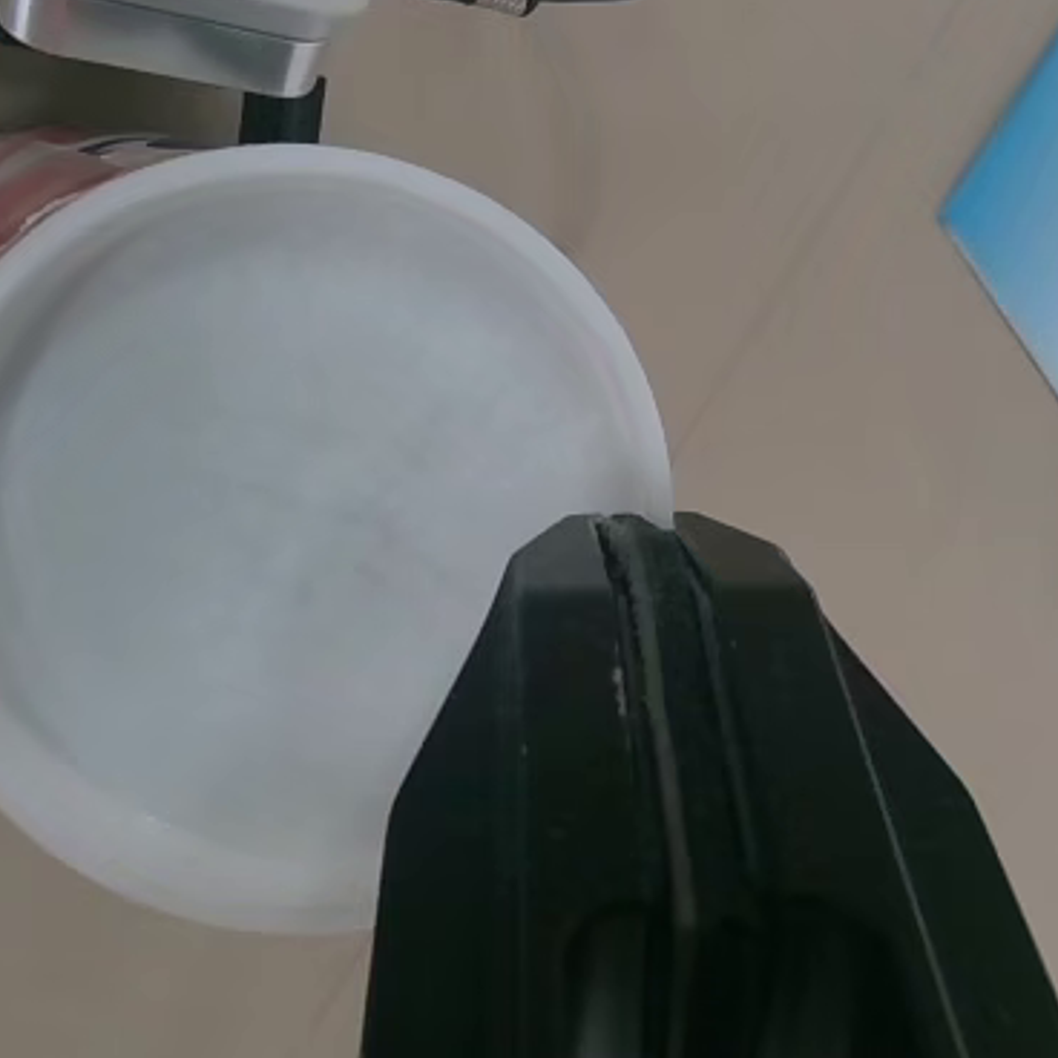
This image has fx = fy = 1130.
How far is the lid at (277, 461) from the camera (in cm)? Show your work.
Physical size: about 6.6 cm
Opposite edges: (13, 817), (476, 194)
Apparent size = sqrt((476 - 13)^2 + (817 - 194)^2) = 776 px
Depth = focal length * physical size / apparent size = 1130 * 6.6 / 776 = 9.6 cm
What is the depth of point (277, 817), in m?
0.105
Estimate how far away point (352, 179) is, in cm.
9.5
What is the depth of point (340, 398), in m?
0.102
